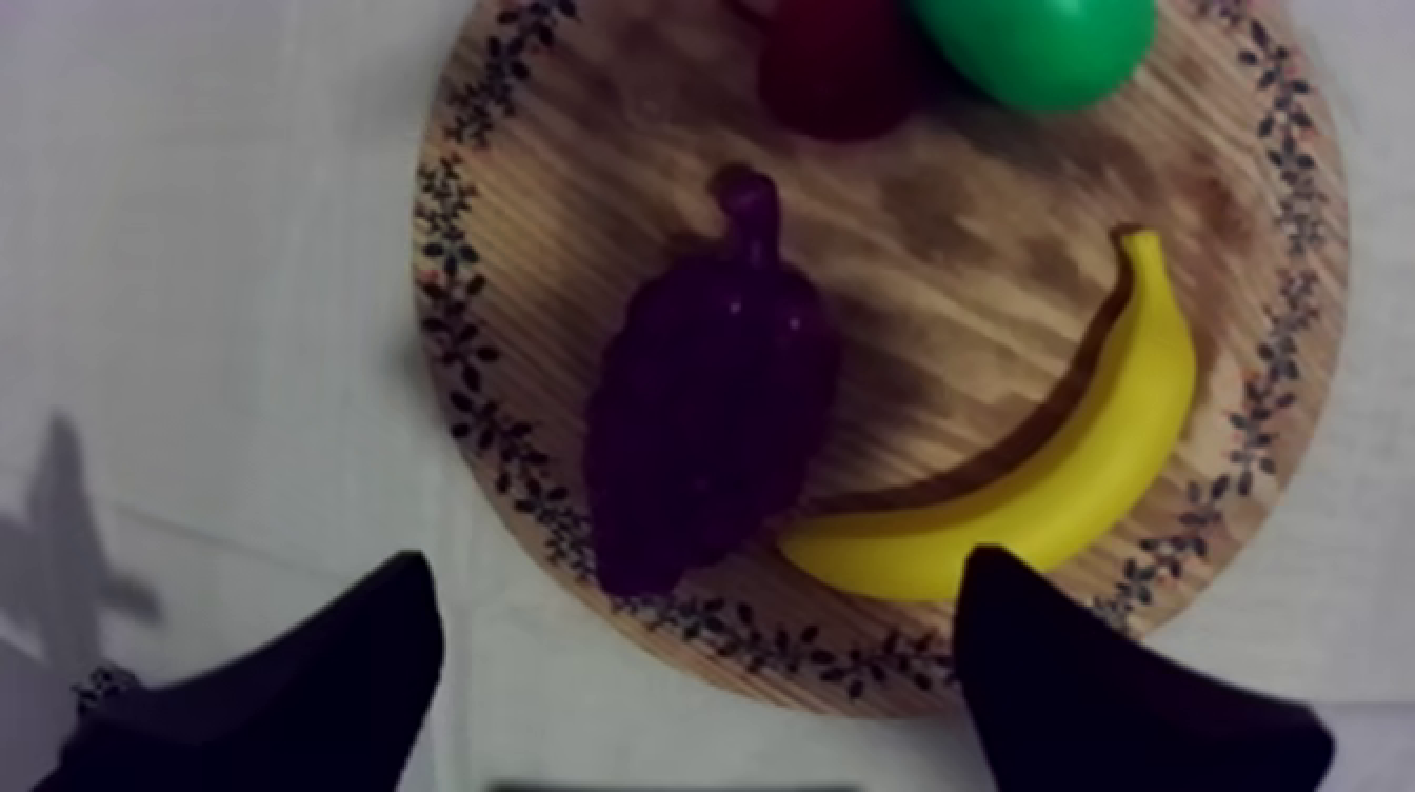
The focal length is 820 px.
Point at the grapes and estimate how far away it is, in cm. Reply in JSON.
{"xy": [706, 411], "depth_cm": 20.9}
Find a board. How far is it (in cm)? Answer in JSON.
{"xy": [950, 230], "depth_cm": 23.5}
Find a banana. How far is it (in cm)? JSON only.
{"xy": [1051, 464], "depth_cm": 22.1}
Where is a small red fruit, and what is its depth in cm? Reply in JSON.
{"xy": [841, 66], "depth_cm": 19.4}
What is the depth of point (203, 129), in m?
0.258
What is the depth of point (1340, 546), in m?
0.240
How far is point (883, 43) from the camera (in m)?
0.192
